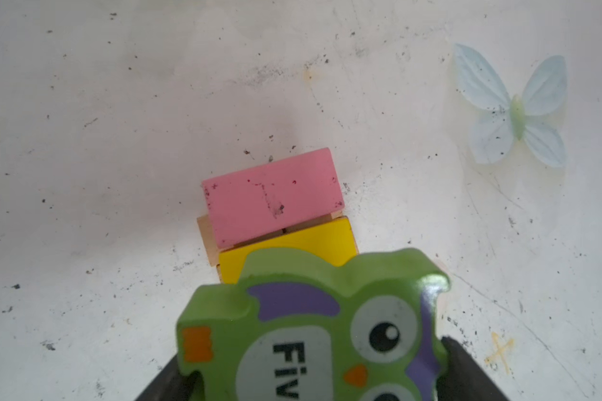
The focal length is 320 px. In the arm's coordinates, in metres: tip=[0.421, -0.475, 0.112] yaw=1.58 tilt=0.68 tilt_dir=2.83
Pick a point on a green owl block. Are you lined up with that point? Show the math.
Green owl block: at (309, 351)
Going straight down, the gripper lands at: (317, 366)
Gap right in the picture ≈ -0.005 m
Gap up in the picture ≈ 0.008 m
Picture right, in the arm's axes = (cos(yaw), sin(yaw)) = (cos(1.58), sin(1.58)) = (-0.009, 1.000)
Picture up, in the arm's axes = (-sin(yaw), cos(yaw)) = (-1.000, -0.009)
Move = gap right × picture right + gap up × picture up = -0.005 × (-0.009, 1.000) + 0.008 × (-1.000, -0.009) = (-0.008, -0.005) m
Goal = tip + move = (0.421, -0.475) + (-0.008, -0.005) = (0.413, -0.480) m
Distance to move = √((-0.008)² + (-0.005)²) = 0.009 m
Lined up (within 0.02 m)? 0.009 < 0.02, so yes
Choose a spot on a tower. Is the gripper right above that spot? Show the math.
Tower: at (269, 211)
Going straight down, the gripper lands at: (317, 366)
Gap right in the picture ≈ -0.010 m
Gap up in the picture ≈ 0.046 m
Picture right, in the arm's axes = (cos(yaw), sin(yaw)) = (cos(1.58), sin(1.58)) = (-0.009, 1.000)
Picture up, in the arm's axes = (-sin(yaw), cos(yaw)) = (-1.000, -0.009)
Move = gap right × picture right + gap up × picture up = -0.010 × (-0.009, 1.000) + 0.046 × (-1.000, -0.009) = (-0.046, -0.010) m
Goal = tip + move = (0.421, -0.475) + (-0.046, -0.010) = (0.375, -0.485) m
Distance to move = √((-0.046)² + (-0.010)²) = 0.047 m
Lined up (within 0.02 m)? 0.047 ≥ 0.02, so no
